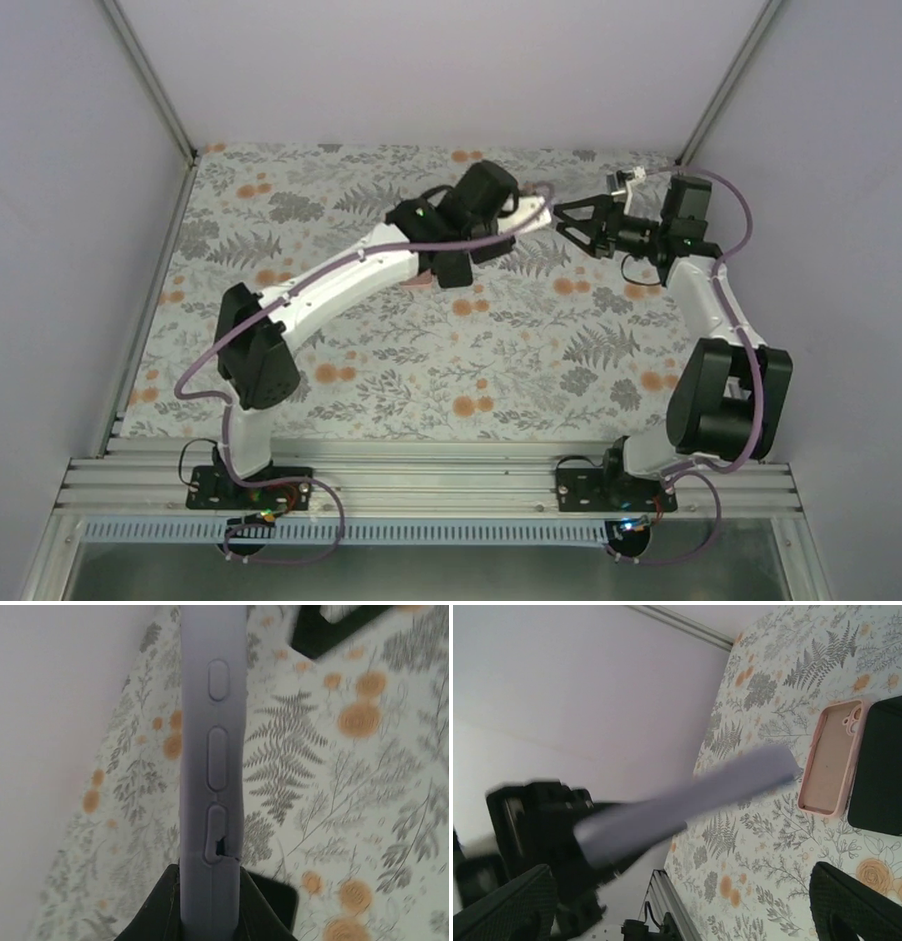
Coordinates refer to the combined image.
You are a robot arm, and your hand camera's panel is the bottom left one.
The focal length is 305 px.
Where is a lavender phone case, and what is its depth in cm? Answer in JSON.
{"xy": [213, 745], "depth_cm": 6.1}
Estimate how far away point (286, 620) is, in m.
0.39
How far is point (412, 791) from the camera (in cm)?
27.6
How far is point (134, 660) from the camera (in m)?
0.54
